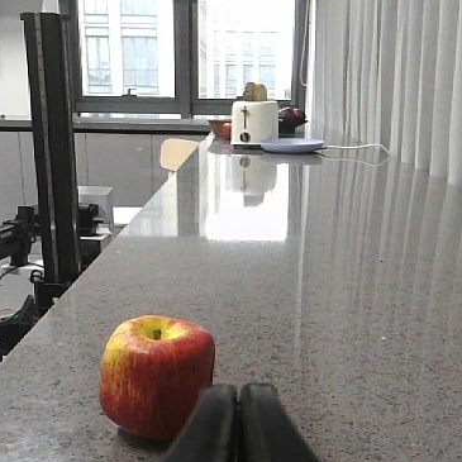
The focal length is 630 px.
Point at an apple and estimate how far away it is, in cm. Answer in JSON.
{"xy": [155, 376], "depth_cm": 35.3}
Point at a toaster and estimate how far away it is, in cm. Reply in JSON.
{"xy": [253, 120], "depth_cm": 219.6}
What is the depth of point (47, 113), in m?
2.028
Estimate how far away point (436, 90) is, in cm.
157.9
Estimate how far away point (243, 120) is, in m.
2.206
